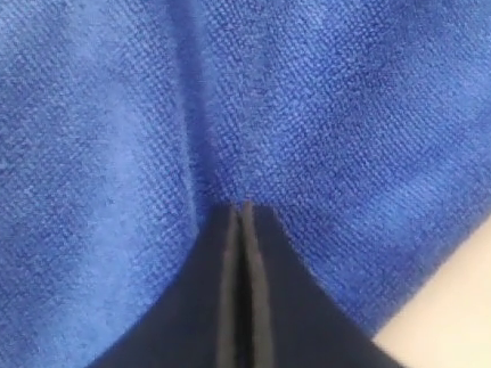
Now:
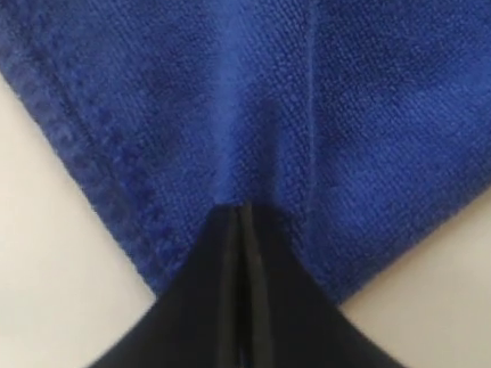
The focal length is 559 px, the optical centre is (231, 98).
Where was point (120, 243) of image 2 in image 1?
out of view
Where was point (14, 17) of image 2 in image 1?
out of view
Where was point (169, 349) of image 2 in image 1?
on the gripper
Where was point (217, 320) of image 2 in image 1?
on the gripper
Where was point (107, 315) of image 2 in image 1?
out of view
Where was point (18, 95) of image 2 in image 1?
out of view
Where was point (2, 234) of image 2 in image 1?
out of view
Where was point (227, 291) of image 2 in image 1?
on the gripper
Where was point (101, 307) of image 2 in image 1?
out of view
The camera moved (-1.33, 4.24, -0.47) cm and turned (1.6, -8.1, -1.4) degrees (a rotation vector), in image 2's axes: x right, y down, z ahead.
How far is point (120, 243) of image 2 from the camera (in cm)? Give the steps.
Match in image 1: out of view, so can't triangulate
Depth ≈ 11.4 cm
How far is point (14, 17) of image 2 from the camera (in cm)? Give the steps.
Match in image 1: out of view, so can't triangulate
Depth ≈ 11.9 cm
